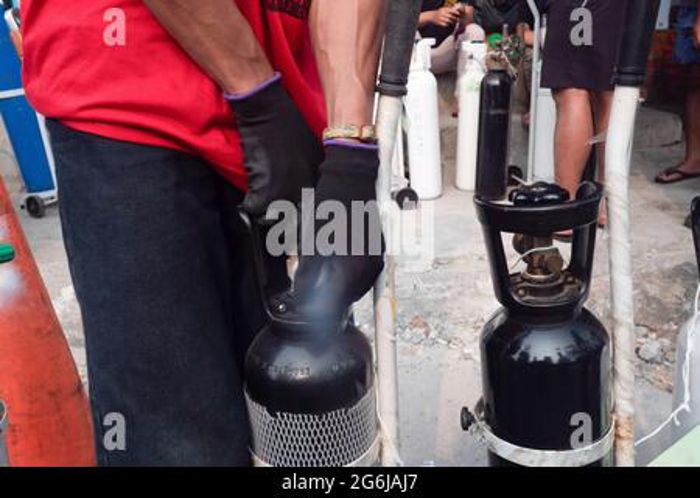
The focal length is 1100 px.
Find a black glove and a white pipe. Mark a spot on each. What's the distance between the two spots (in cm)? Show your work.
Black glove: pixel (346, 266), depth ≈ 117.5 cm
White pipe: pixel (621, 270), depth ≈ 128.7 cm
Gap in the image plane ≈ 32.2 cm
Depth gap = 128.7 - 117.5 = 11.2 cm
Total distance = sqrt(gap in the image plane^2 + depth gap^2) = sqrt(32.2^2 + 11.2^2) = 34.1 cm
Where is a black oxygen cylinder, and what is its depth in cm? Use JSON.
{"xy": [546, 330], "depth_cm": 125.8}
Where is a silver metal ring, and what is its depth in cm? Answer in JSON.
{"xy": [540, 455], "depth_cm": 125.4}
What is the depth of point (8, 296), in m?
1.596
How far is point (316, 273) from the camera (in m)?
1.168
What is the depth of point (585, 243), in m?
1.287
